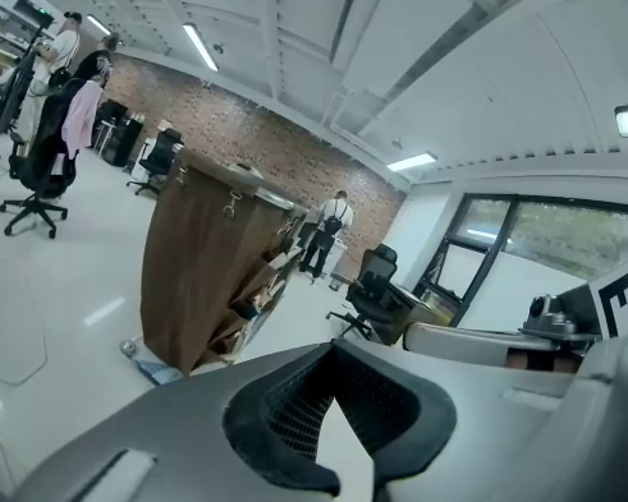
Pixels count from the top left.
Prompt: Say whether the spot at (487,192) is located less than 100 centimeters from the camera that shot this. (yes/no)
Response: No.

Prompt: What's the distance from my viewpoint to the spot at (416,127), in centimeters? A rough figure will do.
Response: Approx. 219 centimeters.

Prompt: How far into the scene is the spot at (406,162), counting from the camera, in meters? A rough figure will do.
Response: Approx. 2.54 meters.

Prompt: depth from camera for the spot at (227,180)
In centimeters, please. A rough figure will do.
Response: Approx. 41 centimeters.

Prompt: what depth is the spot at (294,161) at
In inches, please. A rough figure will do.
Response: Approx. 135 inches.

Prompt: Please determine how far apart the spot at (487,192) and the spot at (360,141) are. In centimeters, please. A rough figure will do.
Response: Approx. 232 centimeters.

